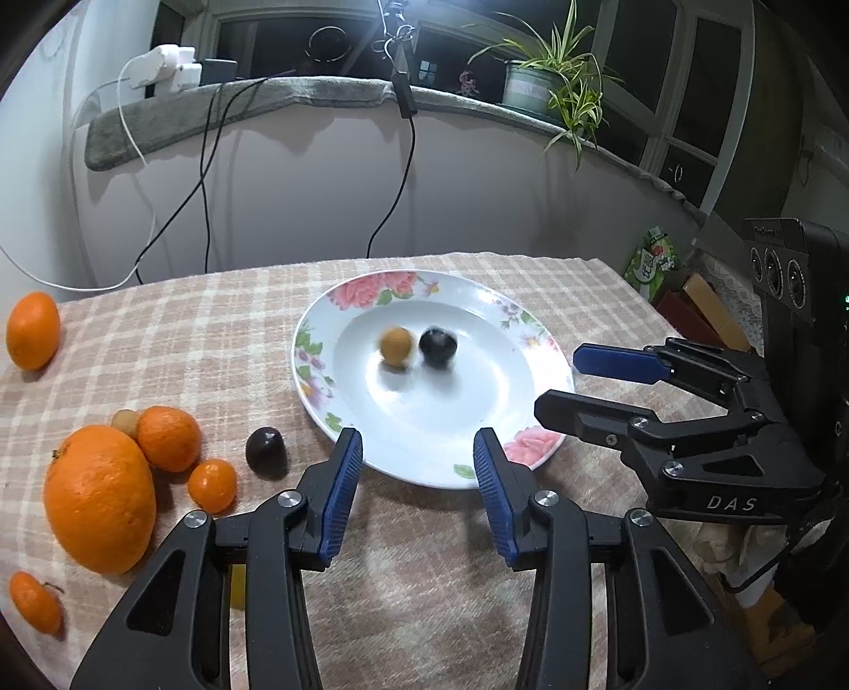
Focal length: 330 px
Query: The dark fruit located at column 266, row 458 would end up on which side, left or right, if the picture were turned through 360°?
Result: left
Query: A robot must accept the correct claim about distance to the camera. Which does it accept: the tiny orange fruit located at column 213, row 477 is nearer or the small black wrinkled fruit located at column 438, row 343 is nearer?
Result: the tiny orange fruit is nearer
Query: Is the tiny orange fruit located at column 213, row 477 most distant from the right or left edge of the photo?
Result: right
Query: If a spotlight sweeping sideways lit the tiny orange fruit located at column 213, row 477 first and then the small black wrinkled fruit located at column 438, row 343, which way was it moving, right or left?
Result: right
Query: Two claims: the dark fruit located at column 266, row 458 is to the left of the small black wrinkled fruit located at column 438, row 343, or the dark fruit located at column 266, row 458 is to the right of the small black wrinkled fruit located at column 438, row 343, from the camera's view. Which direction appears in the true claim: right or left?
Result: left
